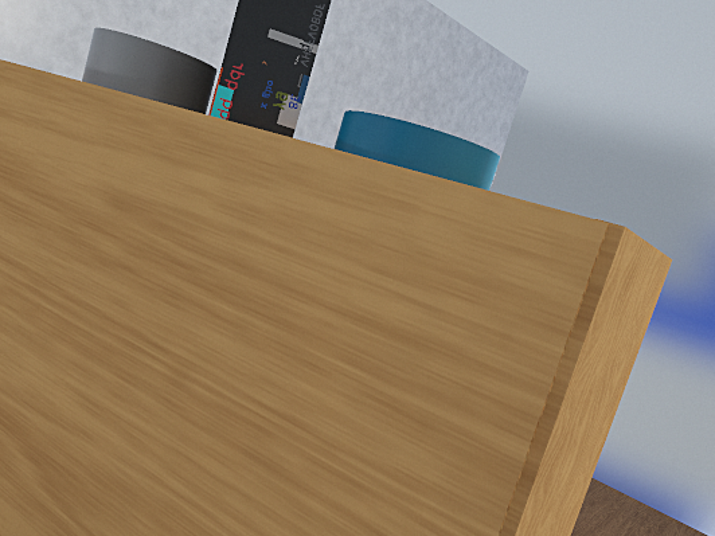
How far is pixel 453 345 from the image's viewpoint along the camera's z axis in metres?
0.282

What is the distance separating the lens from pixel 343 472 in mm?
307

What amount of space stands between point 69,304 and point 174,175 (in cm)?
11.9

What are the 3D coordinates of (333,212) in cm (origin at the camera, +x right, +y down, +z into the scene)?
(-1.2, -2.7, 31.6)

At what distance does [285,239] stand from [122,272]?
122 millimetres

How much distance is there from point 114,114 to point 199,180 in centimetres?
8.6

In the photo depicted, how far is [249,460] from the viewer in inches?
13.19

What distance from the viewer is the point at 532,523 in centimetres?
30.1

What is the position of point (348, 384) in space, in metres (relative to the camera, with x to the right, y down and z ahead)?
(-0.004, 0.056, 0.307)

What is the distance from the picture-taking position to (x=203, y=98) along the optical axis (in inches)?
21.52

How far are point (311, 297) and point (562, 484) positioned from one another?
16.9 centimetres

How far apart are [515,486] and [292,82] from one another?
269mm

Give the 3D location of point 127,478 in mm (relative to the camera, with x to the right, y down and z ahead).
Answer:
(-137, 125, 380)

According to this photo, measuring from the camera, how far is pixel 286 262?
0.328 meters

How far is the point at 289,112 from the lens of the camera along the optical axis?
16.01 inches

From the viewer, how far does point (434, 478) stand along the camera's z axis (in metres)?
0.284

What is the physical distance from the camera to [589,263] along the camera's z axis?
256 millimetres
